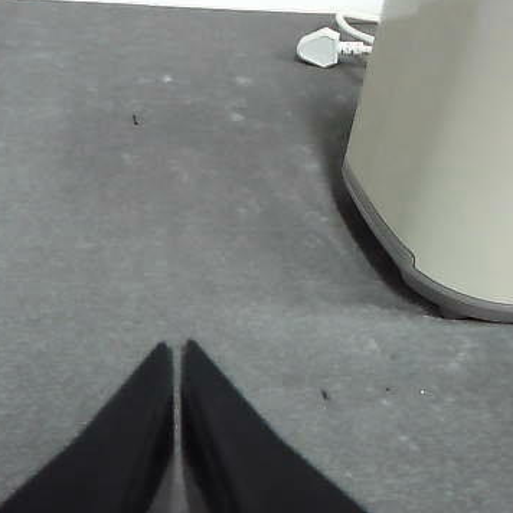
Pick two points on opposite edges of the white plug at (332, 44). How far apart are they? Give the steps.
Physical span: about 3.2 cm
Opposite edges: (326, 27), (338, 61)
Span in the image = sqrt((338 - 326)^2 + (61 - 27)^2) = 36 px
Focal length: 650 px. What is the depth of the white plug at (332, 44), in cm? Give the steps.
Depth = focal length * physical span / span in the image = 650 * 3.2 / 36 = 57.8 cm
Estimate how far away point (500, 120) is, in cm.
25.9
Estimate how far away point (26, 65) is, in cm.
54.8
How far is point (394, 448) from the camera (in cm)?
25.5
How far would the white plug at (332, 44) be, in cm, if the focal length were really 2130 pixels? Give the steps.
Depth = focal length * physical span / span in the image = 2130 * 3.2 / 36 = 189.3 cm
